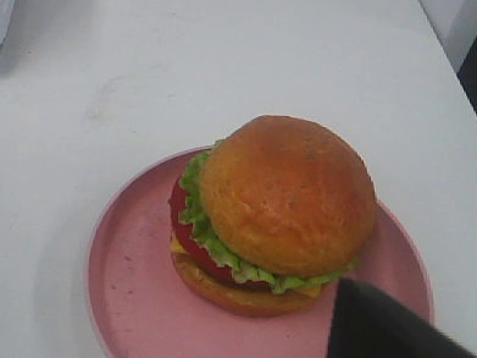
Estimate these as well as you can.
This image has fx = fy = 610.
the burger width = 12.6 cm
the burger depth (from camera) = 32.3 cm
